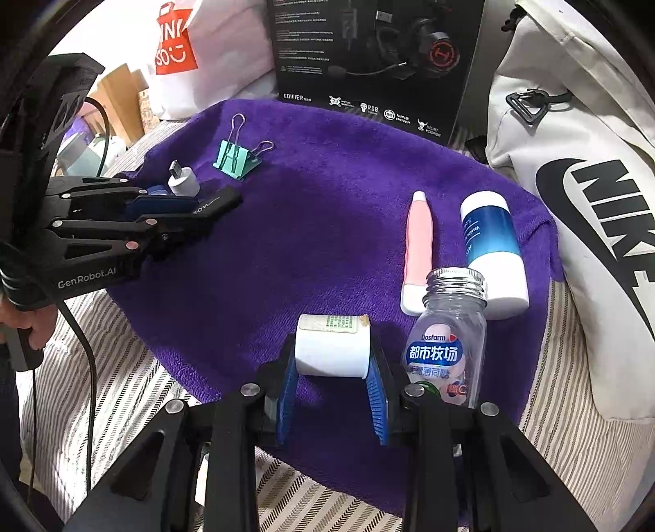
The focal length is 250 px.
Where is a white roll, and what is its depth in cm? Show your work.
Location: (333, 346)
Opposite edges: (295, 342), (369, 346)
Apparent size = sqrt((369 - 295)^2 + (346 - 342)^2) = 74 px
Actual size ≈ 3.0 cm
Depth = focal length * actual size / apparent size = 250 * 3.0 / 74 = 10.1 cm
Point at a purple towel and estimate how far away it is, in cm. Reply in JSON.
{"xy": [315, 239], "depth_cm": 15.7}
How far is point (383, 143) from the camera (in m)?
0.17
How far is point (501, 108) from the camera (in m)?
0.14
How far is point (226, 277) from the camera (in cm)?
14.7
